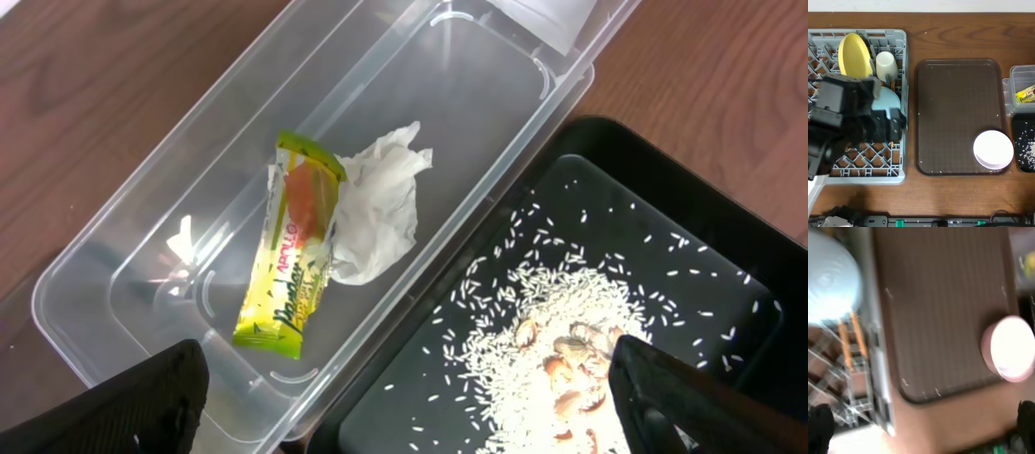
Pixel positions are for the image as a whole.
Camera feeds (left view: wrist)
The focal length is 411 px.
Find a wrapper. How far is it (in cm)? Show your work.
Location: (300, 257)
Opposite edges: (270, 351), (317, 146)
Span in pixels = √((317 - 270)² + (351 - 146)²) = 210 px
True span ≈ 12.5 cm
Distance = focal length · true span / span in pixels = 411 · 12.5 / 210 = 24.5 cm
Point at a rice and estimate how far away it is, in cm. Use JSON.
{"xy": [555, 341], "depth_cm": 25.5}
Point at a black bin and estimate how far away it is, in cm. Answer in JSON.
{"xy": [708, 278], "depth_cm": 25.7}
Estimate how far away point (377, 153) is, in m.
0.26
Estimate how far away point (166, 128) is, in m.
0.31
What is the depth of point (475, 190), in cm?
19.2
